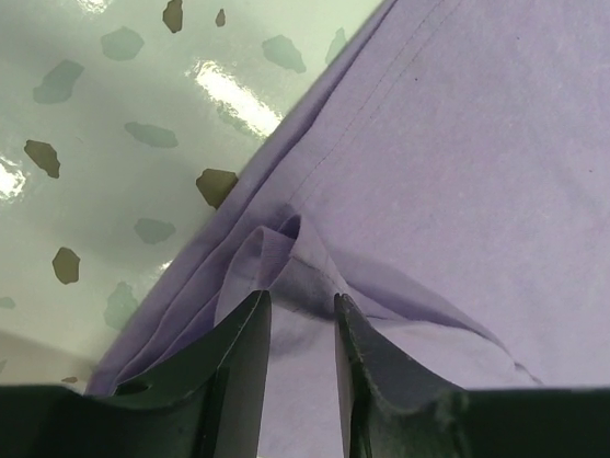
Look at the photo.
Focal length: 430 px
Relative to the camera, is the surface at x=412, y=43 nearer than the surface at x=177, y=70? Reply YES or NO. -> NO
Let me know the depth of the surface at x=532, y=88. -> Roughly 19.0 centimeters
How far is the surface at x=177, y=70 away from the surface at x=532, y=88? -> Roughly 15.5 centimeters
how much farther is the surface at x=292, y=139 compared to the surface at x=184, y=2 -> Roughly 2.9 centimeters
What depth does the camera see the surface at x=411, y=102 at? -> Roughly 17.2 centimeters
